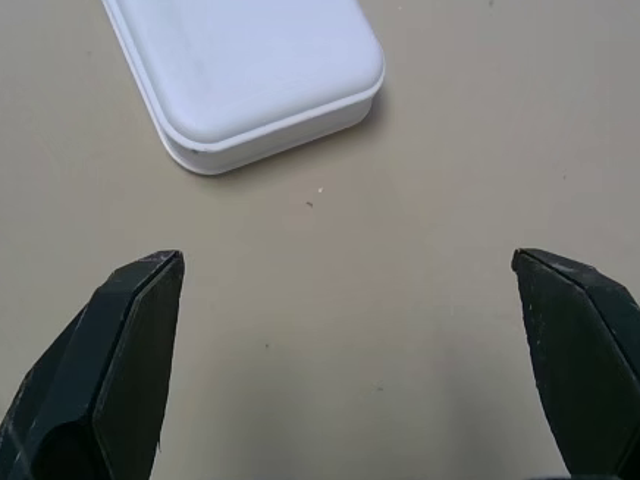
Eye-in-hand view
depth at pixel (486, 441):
0.21 metres
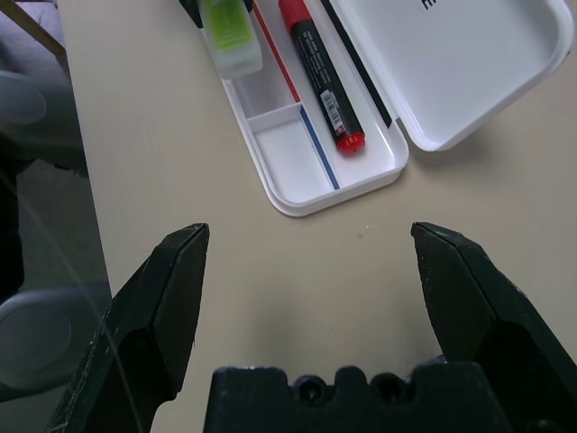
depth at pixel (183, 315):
0.10 metres
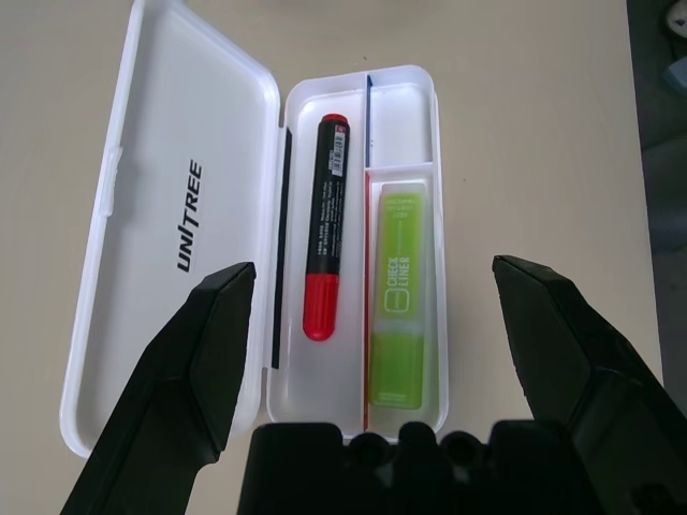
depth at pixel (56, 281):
0.27 metres
